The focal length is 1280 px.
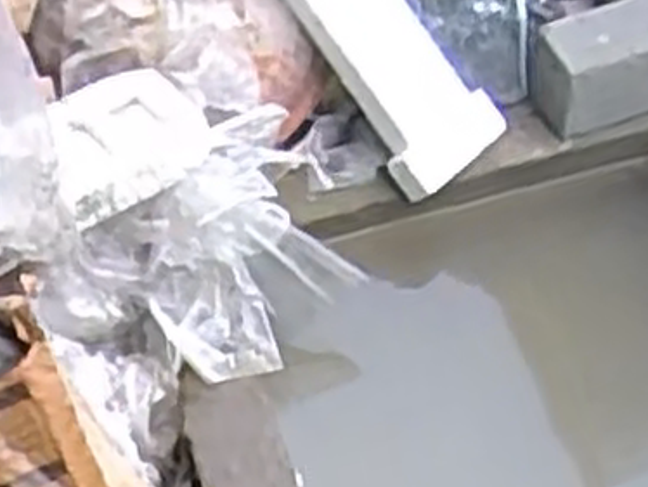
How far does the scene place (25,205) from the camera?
1.139 meters

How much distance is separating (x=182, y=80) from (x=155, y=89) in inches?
1.75

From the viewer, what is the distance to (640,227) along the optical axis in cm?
165.0

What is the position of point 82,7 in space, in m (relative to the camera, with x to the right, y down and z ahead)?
(-0.284, -0.275, 1.510)

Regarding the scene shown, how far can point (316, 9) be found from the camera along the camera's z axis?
5.368ft

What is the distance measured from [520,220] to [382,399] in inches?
11.83

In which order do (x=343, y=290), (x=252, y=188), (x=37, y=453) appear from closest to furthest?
(x=37, y=453), (x=252, y=188), (x=343, y=290)

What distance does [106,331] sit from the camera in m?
1.507

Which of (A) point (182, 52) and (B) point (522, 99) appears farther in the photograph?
(B) point (522, 99)

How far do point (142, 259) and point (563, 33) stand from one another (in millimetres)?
612

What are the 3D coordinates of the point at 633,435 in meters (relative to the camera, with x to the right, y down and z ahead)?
(0.380, 0.237, 1.585)

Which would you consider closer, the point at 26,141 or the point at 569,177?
the point at 26,141

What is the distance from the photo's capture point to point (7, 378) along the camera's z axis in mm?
1134

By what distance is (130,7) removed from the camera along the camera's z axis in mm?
1535

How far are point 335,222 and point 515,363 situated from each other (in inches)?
11.39

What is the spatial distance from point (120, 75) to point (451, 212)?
47.6 cm

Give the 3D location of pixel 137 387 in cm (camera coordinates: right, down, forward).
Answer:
(-21.6, 16.6, 146.1)

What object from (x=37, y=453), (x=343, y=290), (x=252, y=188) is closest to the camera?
(x=37, y=453)

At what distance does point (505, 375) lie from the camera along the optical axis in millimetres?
1629

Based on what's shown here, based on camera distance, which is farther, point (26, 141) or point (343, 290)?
point (343, 290)

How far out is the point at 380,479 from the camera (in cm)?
162.3

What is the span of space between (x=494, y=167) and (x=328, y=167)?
216 mm

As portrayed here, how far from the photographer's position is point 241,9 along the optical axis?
1.532m
